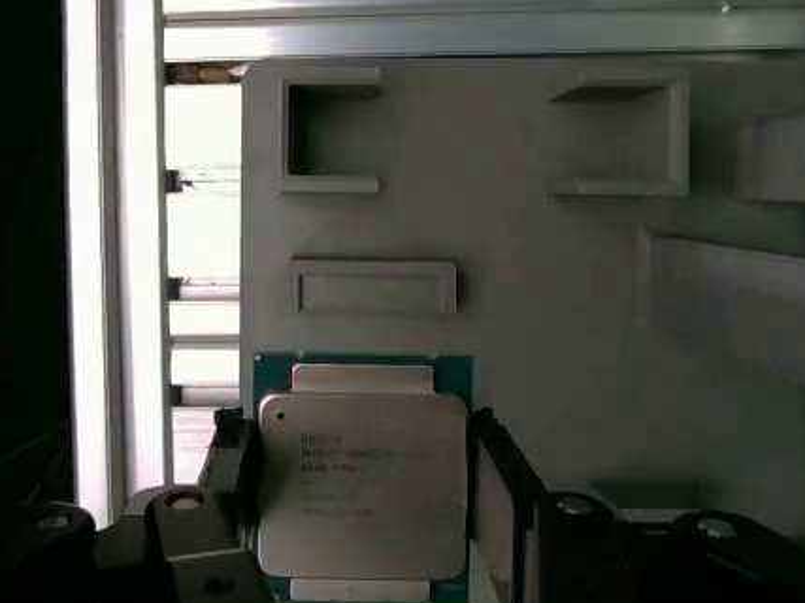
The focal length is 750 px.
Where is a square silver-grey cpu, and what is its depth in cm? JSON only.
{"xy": [362, 496], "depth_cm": 15.0}
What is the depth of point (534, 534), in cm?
10.4
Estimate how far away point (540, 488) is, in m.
0.122
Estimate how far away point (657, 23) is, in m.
0.267
